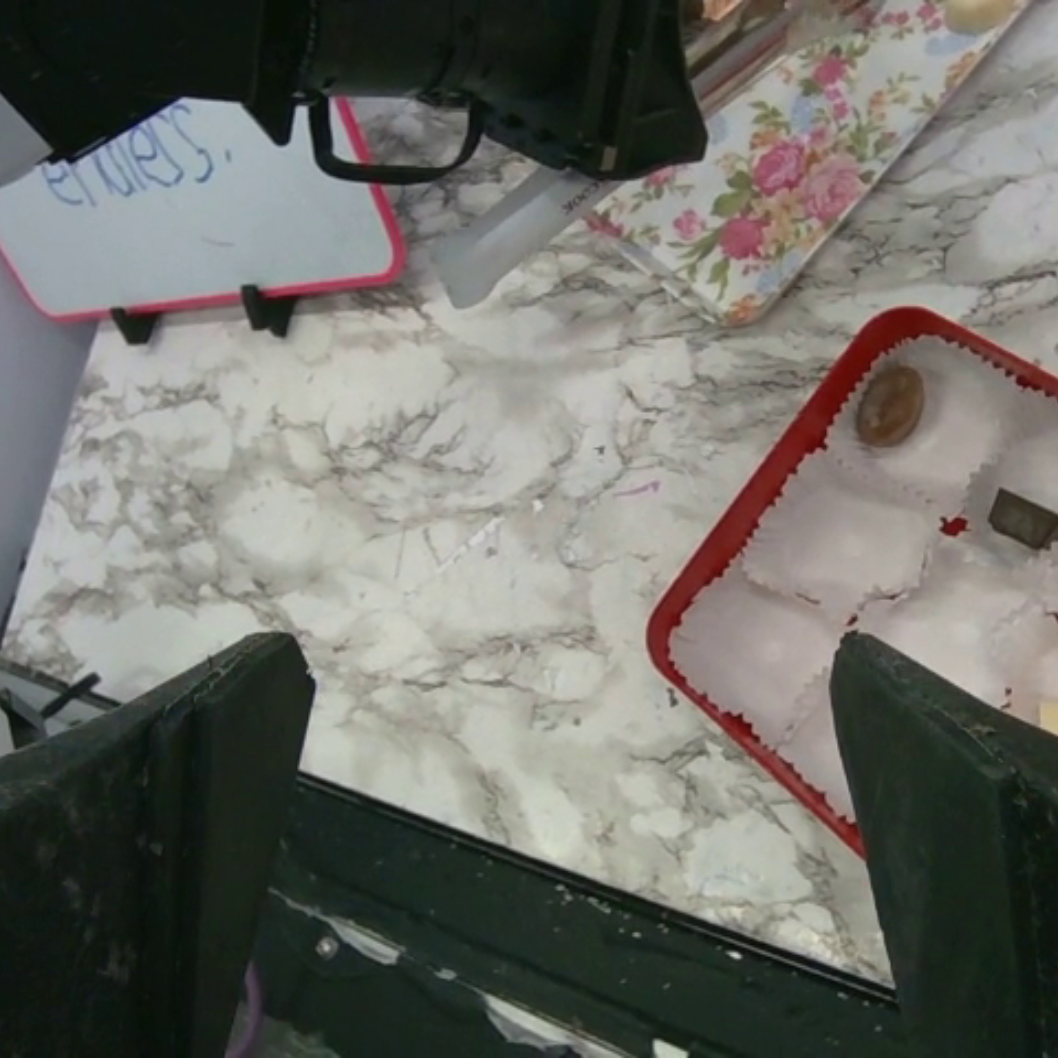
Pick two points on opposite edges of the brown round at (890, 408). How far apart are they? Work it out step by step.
Actual size ≈ 3.5 cm
Endpoints: (881, 446), (901, 367)
Size in the image = √((901 - 881)² + (446 - 367)²) = 81 px
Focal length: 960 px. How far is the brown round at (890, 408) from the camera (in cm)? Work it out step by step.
Depth = focal length · actual size / size in the image = 960 · 3.5 / 81 = 41.5 cm
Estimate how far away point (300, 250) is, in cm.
60.0
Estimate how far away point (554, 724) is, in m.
0.486
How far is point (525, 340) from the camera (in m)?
0.553
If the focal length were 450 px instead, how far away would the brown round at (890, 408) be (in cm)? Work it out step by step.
Depth = focal length · actual size / size in the image = 450 · 3.5 / 81 = 19.4 cm
